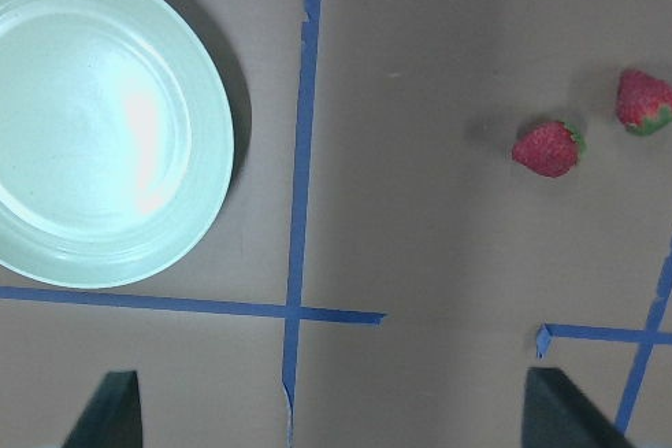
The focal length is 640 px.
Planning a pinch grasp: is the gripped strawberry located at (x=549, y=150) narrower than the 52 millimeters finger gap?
Yes.
